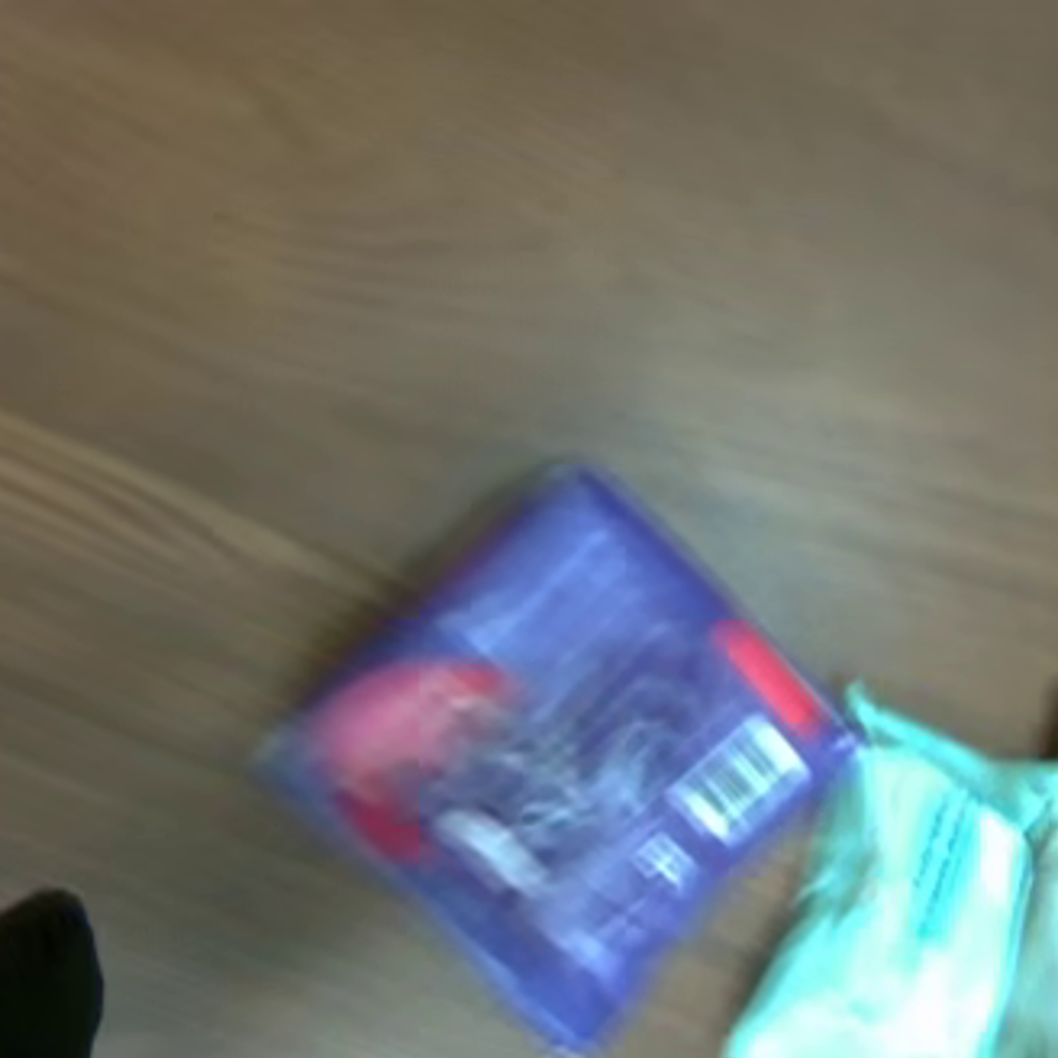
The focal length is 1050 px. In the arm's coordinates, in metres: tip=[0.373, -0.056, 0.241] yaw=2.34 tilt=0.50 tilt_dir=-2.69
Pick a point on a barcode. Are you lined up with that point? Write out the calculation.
Barcode: at (743, 775)
Spot straight below the gripper: (504, 721)
Offset right in the image ≈ 0.067 m
Offset up in the image ≈ -0.016 m
Image right, in the arm's axes = (cos(yaw), sin(yaw)) = (cos(2.34), sin(2.34)) = (-0.696, 0.718)
Image up, in the arm's axes = (-sin(yaw), cos(yaw)) = (-0.718, -0.696)
Move = offset right × image right + offset up × image up = 0.067 × (-0.696, 0.718) + (-0.016) × (-0.718, -0.696) = (-0.035, 0.059) m
Goal = tip + move = (0.373, -0.056) + (-0.035, 0.059) = (0.338, 0.003) m
Length of the move = √((-0.035)² + 0.059²) = 0.069 m
Lined up (within 0.02 m)? 0.069 ≥ 0.02, so no
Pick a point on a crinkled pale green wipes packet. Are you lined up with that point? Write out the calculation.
Crinkled pale green wipes packet: at (888, 985)
Spot straight below the gripper: (504, 721)
Offset right in the image ≈ 0.124 m
Offset up in the image ≈ -0.089 m
Image right, in the arm's axes = (cos(yaw), sin(yaw)) = (cos(2.34), sin(2.34)) = (-0.696, 0.718)
Image up, in the arm's axes = (-sin(yaw), cos(yaw)) = (-0.718, -0.696)
Move = offset right × image right + offset up × image up = 0.124 × (-0.696, 0.718) + (-0.089) × (-0.718, -0.696) = (-0.022, 0.151) m
Goal = tip + move = (0.373, -0.056) + (-0.022, 0.151) = (0.351, 0.095) m
Length of the move = √((-0.022)² + 0.151²) = 0.153 m
Lined up (within 0.02 m)? 0.153 ≥ 0.02, so no
